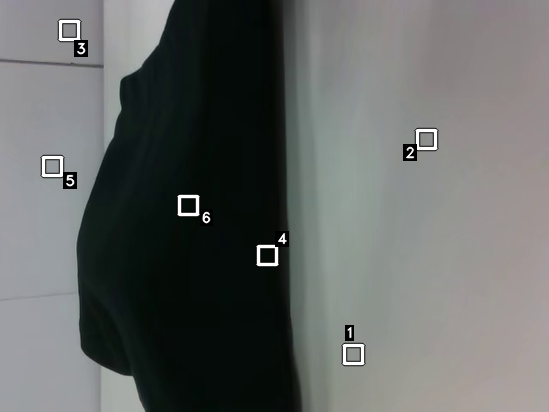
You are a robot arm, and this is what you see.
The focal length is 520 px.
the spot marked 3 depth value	771 millimeters.
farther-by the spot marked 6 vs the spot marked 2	70 millimeters.
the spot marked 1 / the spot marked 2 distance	73 millimeters.
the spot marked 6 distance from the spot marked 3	683 millimeters.
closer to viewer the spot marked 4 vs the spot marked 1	The spot marked 1.
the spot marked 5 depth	827 millimeters.
